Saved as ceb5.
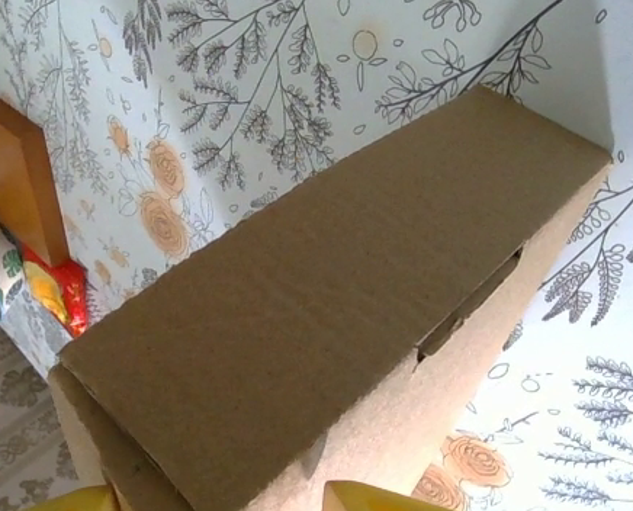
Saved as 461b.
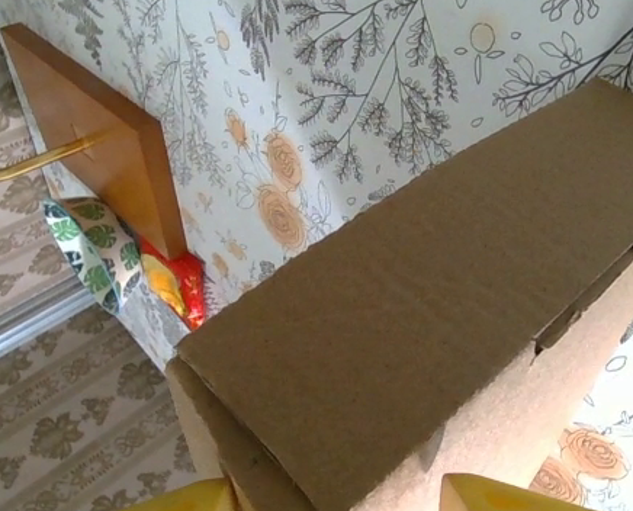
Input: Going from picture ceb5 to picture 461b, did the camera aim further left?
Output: yes
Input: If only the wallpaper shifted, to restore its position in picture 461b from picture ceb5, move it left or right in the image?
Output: right
